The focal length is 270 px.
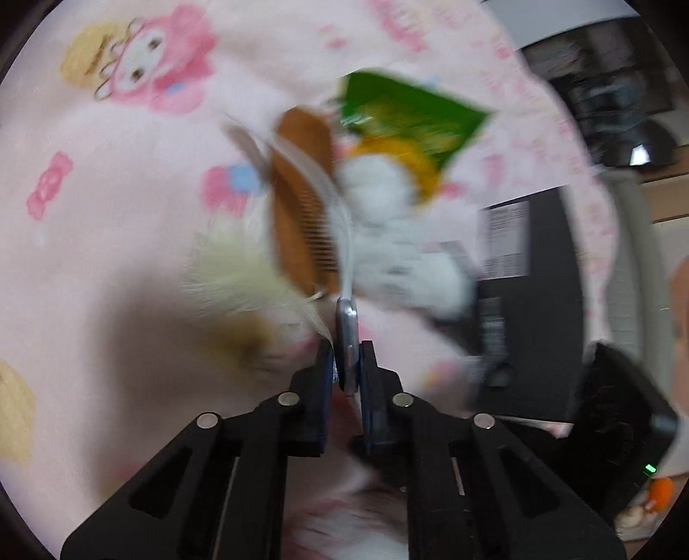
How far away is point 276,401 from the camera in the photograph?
0.08 metres

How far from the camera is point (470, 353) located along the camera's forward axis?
0.619 feet

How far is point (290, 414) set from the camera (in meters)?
0.07
